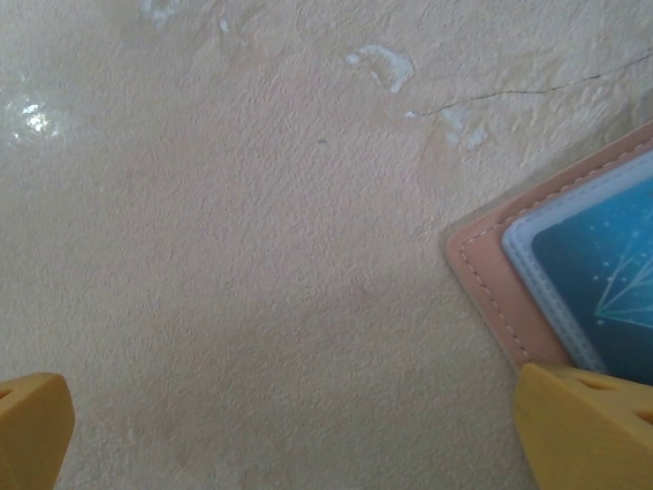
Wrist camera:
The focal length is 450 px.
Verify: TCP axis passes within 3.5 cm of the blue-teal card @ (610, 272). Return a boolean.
False
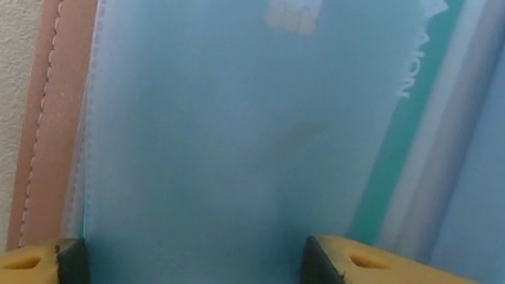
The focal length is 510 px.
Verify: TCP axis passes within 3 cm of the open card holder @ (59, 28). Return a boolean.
False
